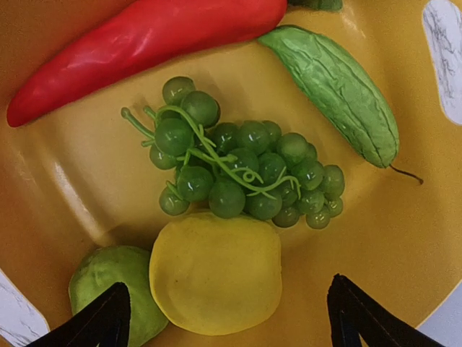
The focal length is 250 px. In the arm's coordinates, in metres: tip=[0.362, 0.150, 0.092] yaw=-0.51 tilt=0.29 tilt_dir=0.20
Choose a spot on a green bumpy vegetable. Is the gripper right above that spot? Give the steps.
Green bumpy vegetable: pixel (326, 72)
Spot straight below the gripper: (221, 279)
Error right in the image ≈ 0.067 m
Error up in the image ≈ 0.094 m
Image right, in the arm's axes = (cos(yaw), sin(yaw)) = (cos(-0.51), sin(-0.51)) = (0.873, -0.488)
Image up, in the arm's axes = (-sin(yaw), cos(yaw)) = (0.488, 0.873)
Move = error right × image right + error up × image up = 0.067 × (0.873, -0.488) + 0.094 × (0.488, 0.873) = (0.104, 0.049) m
Goal = tip + move = (0.362, 0.150) + (0.104, 0.049) = (0.466, 0.199) m
Length of the move = √(0.104² + 0.049²) = 0.115 m
Lined up (within 0.02 m)? 0.115 ≥ 0.02, so no
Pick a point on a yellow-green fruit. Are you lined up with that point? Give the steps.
Yellow-green fruit: pixel (215, 267)
Spot straight below the gripper: (221, 279)
Error right in the image ≈ -0.002 m
Error up in the image ≈ 0.005 m
Image right, in the arm's axes = (cos(yaw), sin(yaw)) = (cos(-0.51), sin(-0.51)) = (0.873, -0.488)
Image up, in the arm's axes = (-sin(yaw), cos(yaw)) = (0.488, 0.873)
Move = error right × image right + error up × image up = -0.002 × (0.873, -0.488) + 0.005 × (0.488, 0.873) = (0.001, 0.005) m
Goal = tip + move = (0.362, 0.150) + (0.001, 0.005) = (0.363, 0.155) m
Length of the move = √(0.001² + 0.005²) = 0.005 m
Lined up (within 0.02 m)? 0.005 < 0.02, so yes
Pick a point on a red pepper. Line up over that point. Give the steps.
Red pepper: pixel (153, 32)
Spot straight below the gripper: (221, 279)
Error right in the image ≈ -0.024 m
Error up in the image ≈ 0.110 m
Image right, in the arm's axes = (cos(yaw), sin(yaw)) = (cos(-0.51), sin(-0.51)) = (0.873, -0.488)
Image up, in the arm's axes = (-sin(yaw), cos(yaw)) = (0.488, 0.873)
Move = error right × image right + error up × image up = -0.024 × (0.873, -0.488) + 0.110 × (0.488, 0.873) = (0.033, 0.108) m
Goal = tip + move = (0.362, 0.150) + (0.033, 0.108) = (0.395, 0.258) m
Length of the move = √(0.033² + 0.108²) = 0.113 m
Lined up before moving (within 0.02 m)? 0.113 ≥ 0.02, so no
